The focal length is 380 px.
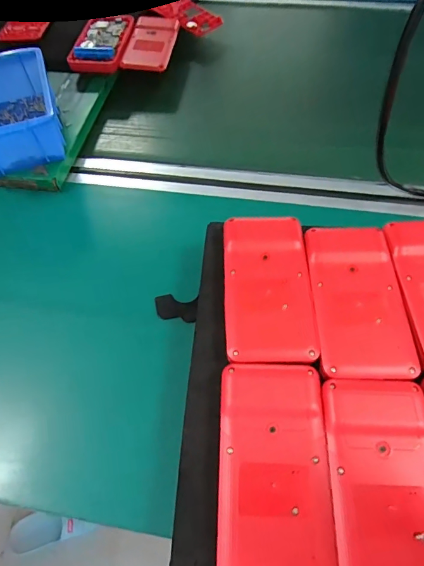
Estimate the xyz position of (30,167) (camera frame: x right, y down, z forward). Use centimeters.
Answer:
(-19.1, -12.2, 39.7)

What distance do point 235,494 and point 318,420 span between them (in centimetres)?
6.4

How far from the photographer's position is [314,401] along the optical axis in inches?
9.10

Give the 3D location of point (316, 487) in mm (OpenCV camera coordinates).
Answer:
(58, 113, 209)

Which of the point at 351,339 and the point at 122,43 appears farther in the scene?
the point at 122,43

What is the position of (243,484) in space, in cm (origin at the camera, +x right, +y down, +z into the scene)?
(1.8, 11.3, 21.1)

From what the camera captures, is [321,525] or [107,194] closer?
[321,525]

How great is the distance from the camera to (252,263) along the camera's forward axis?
28.2 centimetres

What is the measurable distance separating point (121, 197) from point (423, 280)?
30.2 centimetres

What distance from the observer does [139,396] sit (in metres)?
0.309

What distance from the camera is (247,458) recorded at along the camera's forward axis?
0.217 meters

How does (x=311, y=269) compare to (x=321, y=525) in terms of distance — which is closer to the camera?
(x=321, y=525)

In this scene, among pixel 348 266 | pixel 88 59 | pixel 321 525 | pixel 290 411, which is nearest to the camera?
pixel 321 525

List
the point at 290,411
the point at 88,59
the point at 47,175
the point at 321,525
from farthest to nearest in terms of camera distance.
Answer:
the point at 88,59
the point at 47,175
the point at 290,411
the point at 321,525

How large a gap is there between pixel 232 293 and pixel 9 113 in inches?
14.70

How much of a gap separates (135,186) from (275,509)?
334 millimetres

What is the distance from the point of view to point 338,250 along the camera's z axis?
0.285 m

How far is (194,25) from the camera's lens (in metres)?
0.543

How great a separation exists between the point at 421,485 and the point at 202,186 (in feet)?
1.053

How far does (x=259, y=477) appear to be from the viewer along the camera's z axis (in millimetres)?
212

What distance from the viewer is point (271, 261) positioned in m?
0.284

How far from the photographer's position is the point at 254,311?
26.5 cm

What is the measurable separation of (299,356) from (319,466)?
0.212ft
